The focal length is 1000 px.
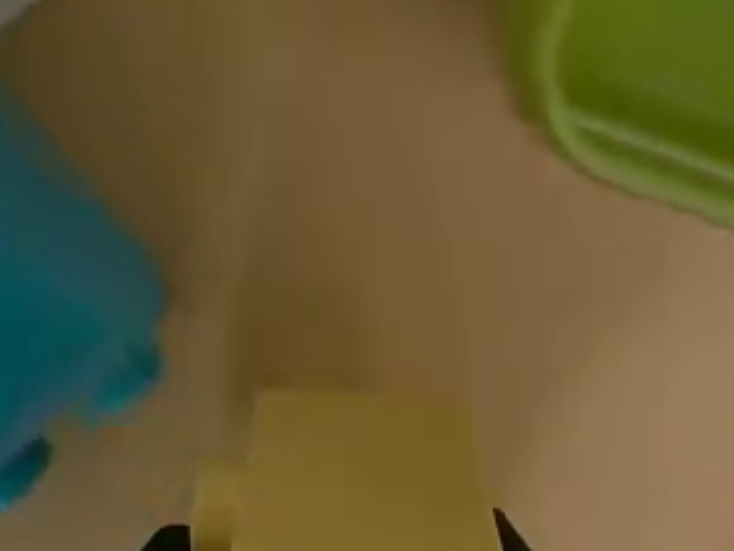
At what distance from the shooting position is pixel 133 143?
102 millimetres

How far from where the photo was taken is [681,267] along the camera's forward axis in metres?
0.110

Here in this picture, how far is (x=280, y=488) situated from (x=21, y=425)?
0.027 metres

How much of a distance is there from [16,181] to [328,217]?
0.107 ft

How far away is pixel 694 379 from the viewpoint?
0.115 metres

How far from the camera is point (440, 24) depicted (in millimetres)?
100

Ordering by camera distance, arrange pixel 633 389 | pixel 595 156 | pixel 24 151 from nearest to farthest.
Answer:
pixel 595 156
pixel 24 151
pixel 633 389

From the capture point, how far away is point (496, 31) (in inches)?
3.95

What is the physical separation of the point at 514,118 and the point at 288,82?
24 millimetres

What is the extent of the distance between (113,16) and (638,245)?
6.1cm

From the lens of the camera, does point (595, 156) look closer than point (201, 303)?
Yes

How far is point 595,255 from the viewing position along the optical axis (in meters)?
0.109

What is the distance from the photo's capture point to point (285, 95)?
10.1 cm

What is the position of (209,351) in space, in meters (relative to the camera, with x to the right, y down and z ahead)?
(-0.017, 0.008, 0.110)

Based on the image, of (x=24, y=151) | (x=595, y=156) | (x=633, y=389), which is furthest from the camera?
(x=633, y=389)

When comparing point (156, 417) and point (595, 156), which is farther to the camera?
point (156, 417)

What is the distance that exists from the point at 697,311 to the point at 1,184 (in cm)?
7.4

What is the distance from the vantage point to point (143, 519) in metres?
0.116

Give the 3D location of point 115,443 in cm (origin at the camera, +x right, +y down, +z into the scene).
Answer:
(-2.9, 1.9, 11.2)

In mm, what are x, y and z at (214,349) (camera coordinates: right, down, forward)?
(-17, 8, 109)

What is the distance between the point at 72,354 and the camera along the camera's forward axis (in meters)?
0.087

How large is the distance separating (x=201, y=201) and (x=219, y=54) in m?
0.016
